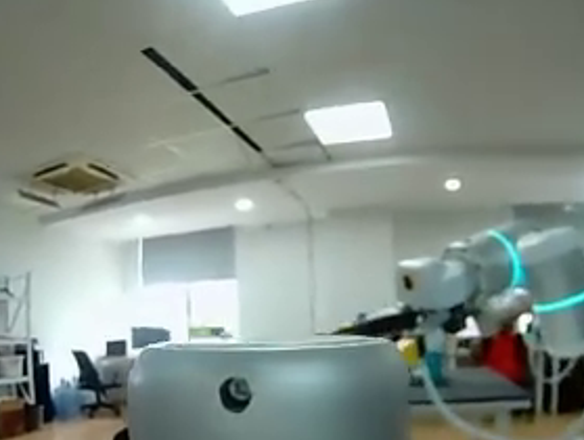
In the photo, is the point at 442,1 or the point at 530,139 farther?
the point at 530,139

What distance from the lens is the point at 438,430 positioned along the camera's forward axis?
11.225 feet

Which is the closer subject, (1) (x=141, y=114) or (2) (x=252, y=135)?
(1) (x=141, y=114)

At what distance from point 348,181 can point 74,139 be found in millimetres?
2659

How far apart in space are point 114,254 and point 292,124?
12.019ft

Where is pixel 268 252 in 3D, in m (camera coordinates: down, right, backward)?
(0.395, -0.279, -5.404)

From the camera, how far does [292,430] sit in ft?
0.199

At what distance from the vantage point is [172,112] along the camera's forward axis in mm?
3159

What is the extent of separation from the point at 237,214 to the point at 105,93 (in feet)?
9.174

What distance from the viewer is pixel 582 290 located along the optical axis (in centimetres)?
49.5

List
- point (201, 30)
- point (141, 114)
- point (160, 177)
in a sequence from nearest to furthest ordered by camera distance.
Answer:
point (201, 30)
point (141, 114)
point (160, 177)

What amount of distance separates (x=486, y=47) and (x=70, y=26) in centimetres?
235.7

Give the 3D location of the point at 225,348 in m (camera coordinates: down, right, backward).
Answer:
(0.020, -0.011, -0.067)

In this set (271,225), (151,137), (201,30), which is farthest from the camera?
(271,225)

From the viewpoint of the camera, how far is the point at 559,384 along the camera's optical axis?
3.819m

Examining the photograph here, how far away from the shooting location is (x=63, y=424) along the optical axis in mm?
4034

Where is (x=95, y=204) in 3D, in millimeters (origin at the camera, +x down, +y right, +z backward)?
(-263, -2280, -4852)

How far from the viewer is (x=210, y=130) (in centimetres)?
352.9

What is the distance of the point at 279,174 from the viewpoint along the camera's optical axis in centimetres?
436.2

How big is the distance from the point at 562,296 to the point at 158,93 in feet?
9.384

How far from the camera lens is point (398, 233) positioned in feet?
16.637

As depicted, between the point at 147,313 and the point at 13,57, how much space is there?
414.6 centimetres

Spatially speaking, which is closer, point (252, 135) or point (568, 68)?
point (568, 68)
